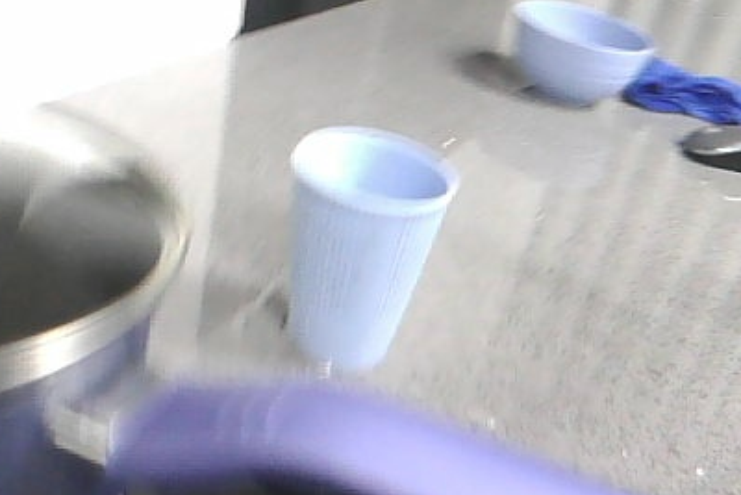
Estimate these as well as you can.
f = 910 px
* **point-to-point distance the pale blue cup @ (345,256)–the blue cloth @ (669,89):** 27.7 inches.
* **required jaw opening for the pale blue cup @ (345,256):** 2.7 inches.
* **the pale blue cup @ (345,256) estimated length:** 4.9 inches.
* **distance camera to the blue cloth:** 40.4 inches.
